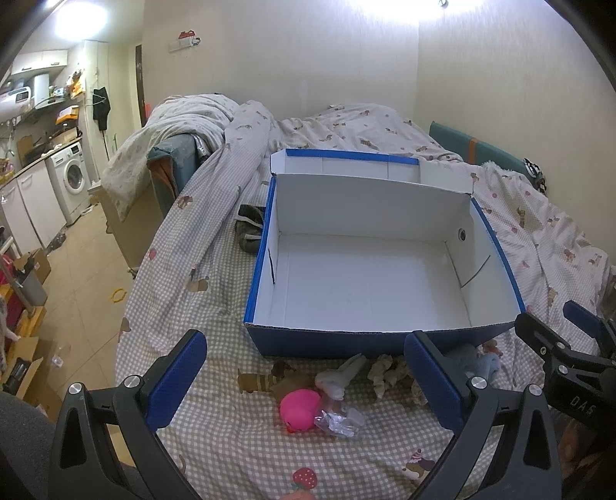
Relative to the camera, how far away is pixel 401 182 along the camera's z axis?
1.062 ft

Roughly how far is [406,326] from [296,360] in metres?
0.166

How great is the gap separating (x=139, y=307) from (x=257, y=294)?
25.0 centimetres

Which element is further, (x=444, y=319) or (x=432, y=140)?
(x=432, y=140)

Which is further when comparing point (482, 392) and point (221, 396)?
point (221, 396)

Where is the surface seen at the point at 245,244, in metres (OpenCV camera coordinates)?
(-0.111, -0.033, 0.435)

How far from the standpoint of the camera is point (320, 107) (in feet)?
4.786

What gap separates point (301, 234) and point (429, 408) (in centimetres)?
34.1

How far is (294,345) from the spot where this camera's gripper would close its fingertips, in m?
0.121

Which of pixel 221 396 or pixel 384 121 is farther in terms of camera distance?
pixel 384 121

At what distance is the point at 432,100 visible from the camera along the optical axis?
1299mm

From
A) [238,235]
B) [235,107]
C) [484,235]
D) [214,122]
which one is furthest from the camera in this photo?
[235,107]

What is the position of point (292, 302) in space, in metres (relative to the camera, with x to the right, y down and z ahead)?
(-0.019, 0.059, 0.342)

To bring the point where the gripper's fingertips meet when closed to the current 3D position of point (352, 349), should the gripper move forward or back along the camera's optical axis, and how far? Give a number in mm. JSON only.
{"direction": "forward", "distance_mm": 110}

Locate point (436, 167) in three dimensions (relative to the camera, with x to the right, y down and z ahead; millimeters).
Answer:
(300, -217, 454)

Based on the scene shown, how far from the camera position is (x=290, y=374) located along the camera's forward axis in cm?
26.4

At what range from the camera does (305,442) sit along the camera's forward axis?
0.187 m

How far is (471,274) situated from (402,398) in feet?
0.781

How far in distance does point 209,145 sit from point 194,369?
723mm

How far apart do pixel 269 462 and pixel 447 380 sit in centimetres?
19.7

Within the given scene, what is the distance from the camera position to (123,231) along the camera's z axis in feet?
2.421

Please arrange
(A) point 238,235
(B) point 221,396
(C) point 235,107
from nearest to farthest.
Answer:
(B) point 221,396, (A) point 238,235, (C) point 235,107

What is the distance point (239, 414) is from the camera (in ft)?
0.728

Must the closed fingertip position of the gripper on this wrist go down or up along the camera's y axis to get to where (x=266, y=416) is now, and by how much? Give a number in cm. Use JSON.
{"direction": "down", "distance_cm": 13.6}

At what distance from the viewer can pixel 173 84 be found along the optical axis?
3.672ft

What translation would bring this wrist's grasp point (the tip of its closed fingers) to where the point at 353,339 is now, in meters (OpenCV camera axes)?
(0.045, 0.039, 0.082)

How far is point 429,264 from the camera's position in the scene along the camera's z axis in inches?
15.15
